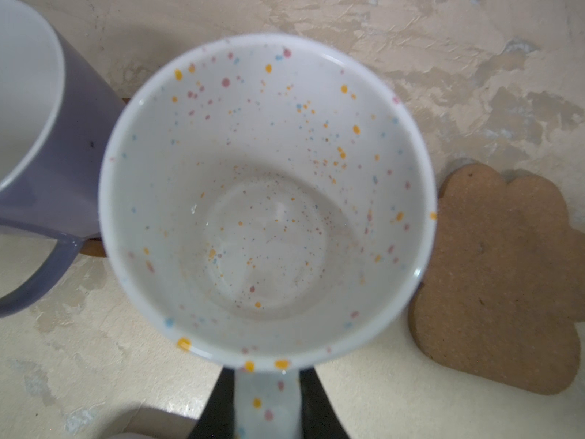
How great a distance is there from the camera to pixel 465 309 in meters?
0.16

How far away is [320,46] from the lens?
76mm

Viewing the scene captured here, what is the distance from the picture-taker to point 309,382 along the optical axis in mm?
69

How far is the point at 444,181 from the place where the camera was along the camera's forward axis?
17.9 centimetres

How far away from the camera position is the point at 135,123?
6.5cm

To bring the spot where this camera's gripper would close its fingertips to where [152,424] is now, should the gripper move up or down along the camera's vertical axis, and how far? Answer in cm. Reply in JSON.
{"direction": "down", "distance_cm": 7.0}

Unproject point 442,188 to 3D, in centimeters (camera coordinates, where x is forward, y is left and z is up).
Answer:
(17.6, -9.9, 1.9)

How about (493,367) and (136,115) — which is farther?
(493,367)

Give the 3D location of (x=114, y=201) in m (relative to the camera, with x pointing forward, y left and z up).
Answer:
(0.059, 0.046, 0.004)

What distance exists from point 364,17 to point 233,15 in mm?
105

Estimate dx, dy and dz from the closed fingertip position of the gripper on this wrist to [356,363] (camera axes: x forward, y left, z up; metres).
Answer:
(0.063, -0.049, -0.033)

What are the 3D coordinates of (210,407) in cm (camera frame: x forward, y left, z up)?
(6.0, 2.1, -4.4)

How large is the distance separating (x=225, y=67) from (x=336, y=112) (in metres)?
0.04

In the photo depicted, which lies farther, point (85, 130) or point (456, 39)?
point (456, 39)

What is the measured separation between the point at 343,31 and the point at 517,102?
0.13m

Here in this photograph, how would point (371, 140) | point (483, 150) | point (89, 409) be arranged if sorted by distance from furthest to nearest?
1. point (483, 150)
2. point (89, 409)
3. point (371, 140)

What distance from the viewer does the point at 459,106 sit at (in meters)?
0.19

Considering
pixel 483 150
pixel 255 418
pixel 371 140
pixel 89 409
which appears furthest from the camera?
pixel 483 150

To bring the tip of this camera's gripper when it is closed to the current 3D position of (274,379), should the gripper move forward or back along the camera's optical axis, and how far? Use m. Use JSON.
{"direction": "back", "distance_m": 0.022}

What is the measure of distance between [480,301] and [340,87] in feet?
0.50

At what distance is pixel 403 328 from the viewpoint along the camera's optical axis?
0.16 m

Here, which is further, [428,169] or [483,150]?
[483,150]

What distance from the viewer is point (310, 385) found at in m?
0.07

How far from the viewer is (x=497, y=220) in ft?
0.56

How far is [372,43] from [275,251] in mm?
172

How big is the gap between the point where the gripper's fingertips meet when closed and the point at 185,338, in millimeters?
50
